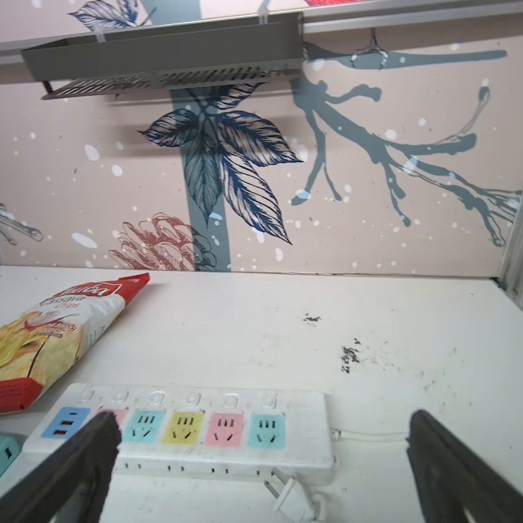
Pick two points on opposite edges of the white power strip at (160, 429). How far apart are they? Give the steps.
Real size ≈ 29.7 cm
Edge pixels: (41, 422), (330, 439)
Apparent size = √((330 - 41)² + (439 - 422)²) = 289 px
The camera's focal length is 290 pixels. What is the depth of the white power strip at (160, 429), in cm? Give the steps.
Distance = focal length × real size / apparent size = 290 × 29.7 / 289 = 29.8 cm
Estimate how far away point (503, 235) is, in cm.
56.0
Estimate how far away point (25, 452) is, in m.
0.28
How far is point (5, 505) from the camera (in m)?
0.06
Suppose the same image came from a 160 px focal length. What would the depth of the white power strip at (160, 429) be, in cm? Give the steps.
Distance = focal length × real size / apparent size = 160 × 29.7 / 289 = 16.4 cm
